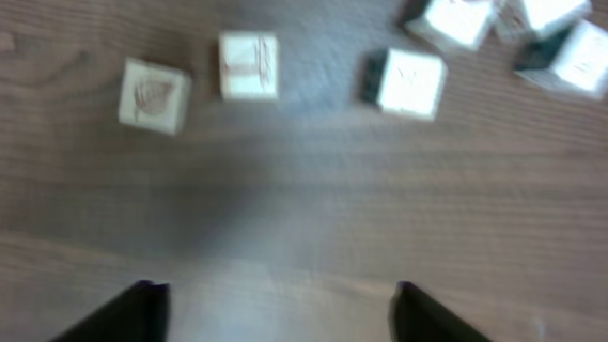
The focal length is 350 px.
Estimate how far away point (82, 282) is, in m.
0.232
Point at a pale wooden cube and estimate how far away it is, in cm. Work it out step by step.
Location: (407, 75)
Edges: (398, 115), (411, 53)
Size in pixels = sqrt((411 - 398)^2 + (115 - 53)^2) = 63 px
Actual size: about 3.2 cm
Depth = focal length * actual size / size in pixels = 350 * 3.2 / 63 = 17.8 cm
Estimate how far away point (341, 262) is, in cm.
24.3
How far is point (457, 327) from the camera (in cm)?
6.7
